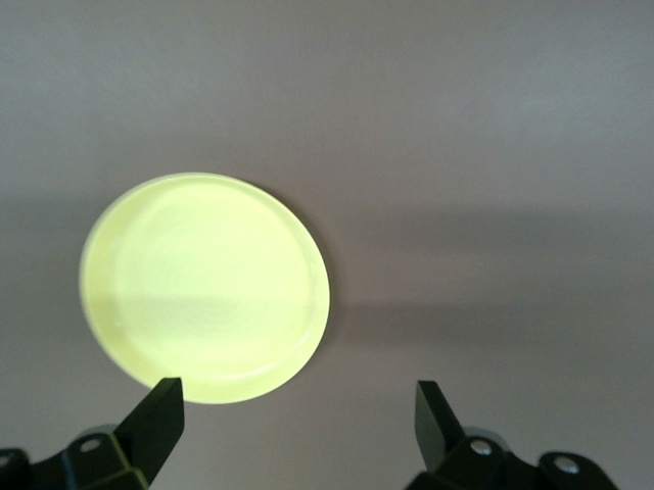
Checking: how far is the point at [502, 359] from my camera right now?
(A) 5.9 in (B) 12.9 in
B
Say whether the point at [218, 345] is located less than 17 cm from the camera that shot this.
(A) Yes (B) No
B
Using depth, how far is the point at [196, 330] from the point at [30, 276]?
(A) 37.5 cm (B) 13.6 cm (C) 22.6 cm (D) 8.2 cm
B
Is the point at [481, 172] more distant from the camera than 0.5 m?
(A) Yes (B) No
B
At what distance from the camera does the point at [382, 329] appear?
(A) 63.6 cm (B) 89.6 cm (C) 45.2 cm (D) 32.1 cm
D
